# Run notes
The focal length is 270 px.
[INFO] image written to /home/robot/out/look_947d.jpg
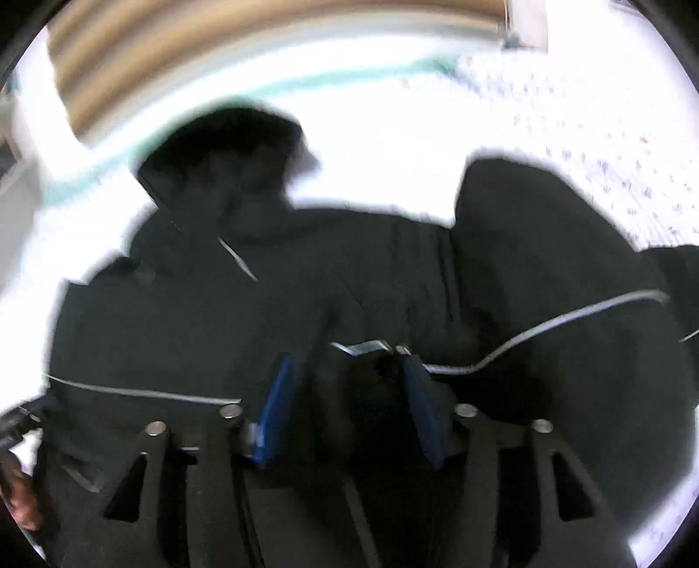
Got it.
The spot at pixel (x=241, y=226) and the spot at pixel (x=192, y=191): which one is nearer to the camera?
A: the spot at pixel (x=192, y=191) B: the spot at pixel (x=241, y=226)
B: the spot at pixel (x=241, y=226)
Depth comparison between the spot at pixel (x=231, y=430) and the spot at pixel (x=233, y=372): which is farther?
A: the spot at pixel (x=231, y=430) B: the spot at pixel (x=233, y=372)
B: the spot at pixel (x=233, y=372)
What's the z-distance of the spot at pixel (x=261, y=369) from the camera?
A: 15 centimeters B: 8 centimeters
A: 15 centimeters
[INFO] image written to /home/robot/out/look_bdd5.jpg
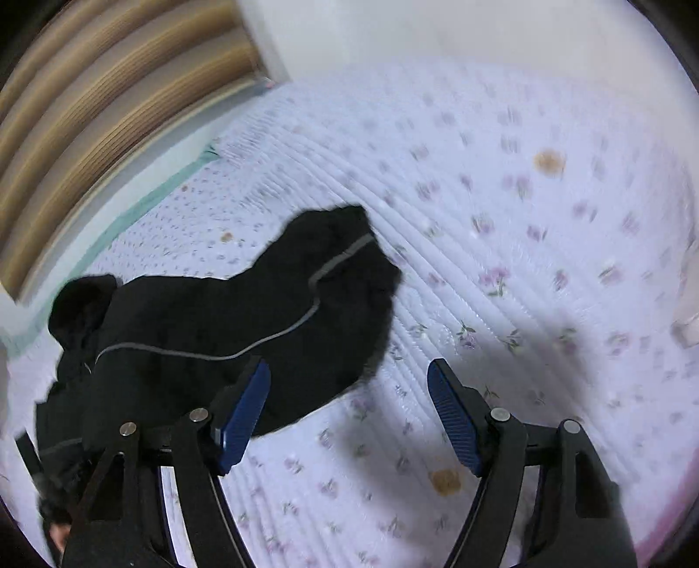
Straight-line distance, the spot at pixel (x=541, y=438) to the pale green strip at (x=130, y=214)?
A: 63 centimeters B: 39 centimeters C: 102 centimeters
C: 102 centimeters
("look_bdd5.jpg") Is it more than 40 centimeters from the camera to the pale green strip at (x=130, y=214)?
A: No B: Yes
B: Yes
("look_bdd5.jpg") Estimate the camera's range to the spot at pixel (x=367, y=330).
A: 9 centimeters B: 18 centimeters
B: 18 centimeters
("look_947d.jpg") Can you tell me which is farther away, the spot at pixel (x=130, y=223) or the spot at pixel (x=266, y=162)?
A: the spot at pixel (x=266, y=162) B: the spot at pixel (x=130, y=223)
B: the spot at pixel (x=130, y=223)
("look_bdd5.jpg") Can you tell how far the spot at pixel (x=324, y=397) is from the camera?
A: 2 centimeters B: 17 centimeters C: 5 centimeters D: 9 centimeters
B: 17 centimeters
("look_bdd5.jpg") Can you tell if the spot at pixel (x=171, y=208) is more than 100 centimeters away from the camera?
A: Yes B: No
B: No
